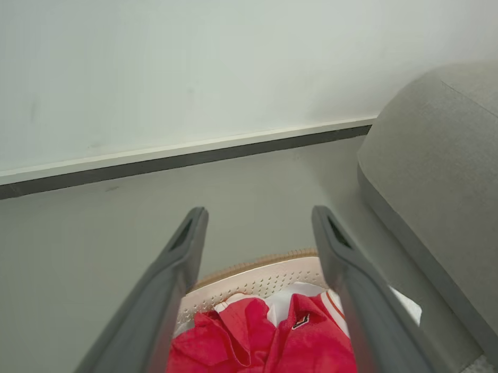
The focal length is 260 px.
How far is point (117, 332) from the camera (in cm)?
5.7
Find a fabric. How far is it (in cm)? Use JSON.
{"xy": [477, 153], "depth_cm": 35.9}
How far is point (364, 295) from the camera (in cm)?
6.7
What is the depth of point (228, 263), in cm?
50.5
